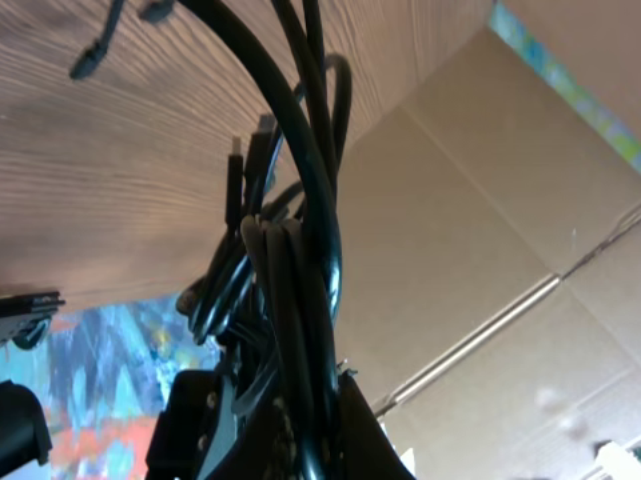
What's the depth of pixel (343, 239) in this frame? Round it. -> About 88 cm from the camera.
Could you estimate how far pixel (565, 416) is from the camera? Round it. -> About 77 cm.
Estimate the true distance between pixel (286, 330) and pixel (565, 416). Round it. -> roughly 87 cm
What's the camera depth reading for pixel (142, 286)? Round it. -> 72 cm.
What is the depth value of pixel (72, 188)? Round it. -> The depth is 41 cm.
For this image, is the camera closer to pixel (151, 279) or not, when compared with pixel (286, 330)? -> No.
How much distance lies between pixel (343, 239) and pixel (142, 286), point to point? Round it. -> Estimated: 38 cm.
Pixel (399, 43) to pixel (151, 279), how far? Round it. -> Close to 54 cm.
